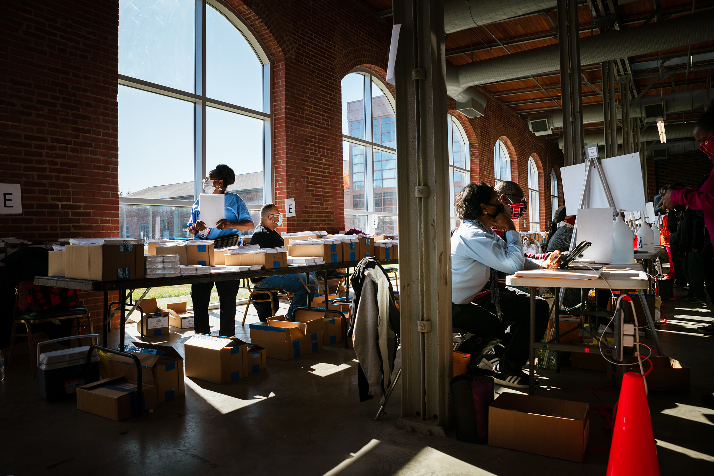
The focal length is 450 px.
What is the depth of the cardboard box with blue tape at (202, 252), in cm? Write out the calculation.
Opposite edges: (186, 252), (214, 252)
True size ≈ 19.7 cm
Size in the image = 214 - 186 = 28 px
Depth = focal length * true size / size in the image = 450 * 19.7 / 28 = 316.6 cm
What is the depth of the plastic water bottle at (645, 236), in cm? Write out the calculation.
Opposite edges: (645, 221), (646, 251)
True size ≈ 28.0 cm
Size in the image = sqrt((646 - 645)^2 + (251 - 221)^2) = 30 px
Depth = focal length * true size / size in the image = 450 * 28.0 / 30 = 420.0 cm
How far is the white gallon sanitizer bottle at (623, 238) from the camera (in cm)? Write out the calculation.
Opposite edges: (622, 212), (622, 264)
True size ≈ 32.4 cm
Size in the image = 264 - 212 = 52 px
Depth = focal length * true size / size in the image = 450 * 32.4 / 52 = 280.4 cm
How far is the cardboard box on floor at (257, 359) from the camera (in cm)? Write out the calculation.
Opposite edges: (248, 343), (249, 375)
True size ≈ 21.8 cm
Size in the image = sqrt((249 - 248)^2 + (375 - 343)^2) = 32 px
Depth = focal length * true size / size in the image = 450 * 21.8 / 32 = 306.6 cm
